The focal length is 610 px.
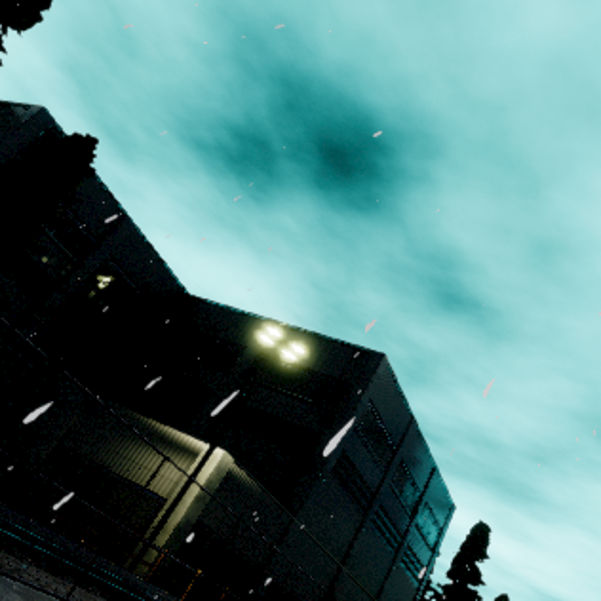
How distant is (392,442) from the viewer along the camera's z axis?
40474 mm

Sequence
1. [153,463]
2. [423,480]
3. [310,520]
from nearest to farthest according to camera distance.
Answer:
1. [153,463]
2. [310,520]
3. [423,480]

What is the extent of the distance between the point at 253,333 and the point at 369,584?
1843cm

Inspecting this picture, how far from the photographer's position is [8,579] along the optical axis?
25.6 feet

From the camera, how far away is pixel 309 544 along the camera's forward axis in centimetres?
3460

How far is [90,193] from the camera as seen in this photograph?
124 ft

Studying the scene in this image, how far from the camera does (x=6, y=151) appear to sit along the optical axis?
33294mm

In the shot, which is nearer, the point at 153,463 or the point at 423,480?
the point at 153,463

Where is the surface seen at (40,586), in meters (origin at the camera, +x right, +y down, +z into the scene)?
(-3.18, 3.63, 9.17)

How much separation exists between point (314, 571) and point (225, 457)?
13020mm

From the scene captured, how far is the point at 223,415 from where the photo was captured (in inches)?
1502

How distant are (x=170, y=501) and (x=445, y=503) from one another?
3273 cm

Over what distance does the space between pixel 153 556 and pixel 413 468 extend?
23867mm

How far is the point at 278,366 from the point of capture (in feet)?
128

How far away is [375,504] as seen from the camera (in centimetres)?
3995

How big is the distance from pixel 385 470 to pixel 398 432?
248 centimetres

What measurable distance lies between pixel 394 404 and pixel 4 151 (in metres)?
25.8

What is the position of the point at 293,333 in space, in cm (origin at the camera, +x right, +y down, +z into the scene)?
(0, 202, 4003)

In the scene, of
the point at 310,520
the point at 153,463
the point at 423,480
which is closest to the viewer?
the point at 153,463

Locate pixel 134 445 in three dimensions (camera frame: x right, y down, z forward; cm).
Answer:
(-663, 604, 2875)

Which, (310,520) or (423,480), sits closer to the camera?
(310,520)

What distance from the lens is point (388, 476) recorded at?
40676 millimetres
